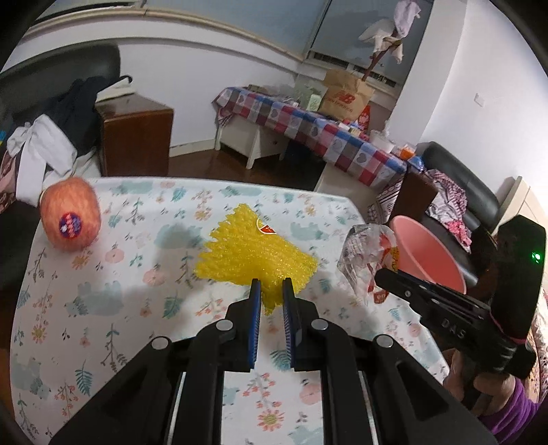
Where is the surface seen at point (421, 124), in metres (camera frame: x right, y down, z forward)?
(1.093, -0.797, 1.110)

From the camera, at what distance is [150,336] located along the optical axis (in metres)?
0.141

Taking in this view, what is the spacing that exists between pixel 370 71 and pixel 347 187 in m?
1.021

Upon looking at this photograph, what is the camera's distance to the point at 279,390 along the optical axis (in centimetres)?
14.3

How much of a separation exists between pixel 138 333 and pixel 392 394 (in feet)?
0.598

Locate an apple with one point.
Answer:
[70, 219]

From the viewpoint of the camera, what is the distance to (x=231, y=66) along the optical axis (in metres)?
1.121

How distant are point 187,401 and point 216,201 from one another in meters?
0.268

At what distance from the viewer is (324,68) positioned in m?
1.452

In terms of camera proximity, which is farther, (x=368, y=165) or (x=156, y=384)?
(x=368, y=165)

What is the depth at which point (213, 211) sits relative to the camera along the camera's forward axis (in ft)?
0.912

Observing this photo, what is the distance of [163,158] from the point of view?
464 mm

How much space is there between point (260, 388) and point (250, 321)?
107mm

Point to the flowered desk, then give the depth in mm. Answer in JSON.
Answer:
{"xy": [102, 301], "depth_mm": 142}

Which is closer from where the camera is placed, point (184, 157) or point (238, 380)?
point (238, 380)

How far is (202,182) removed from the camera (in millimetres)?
294

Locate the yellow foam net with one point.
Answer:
(253, 253)

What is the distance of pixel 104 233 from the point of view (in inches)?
7.56

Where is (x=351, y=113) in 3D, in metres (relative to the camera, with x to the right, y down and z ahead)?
(0.544, -0.820, 1.209)

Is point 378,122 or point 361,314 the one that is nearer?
point 361,314
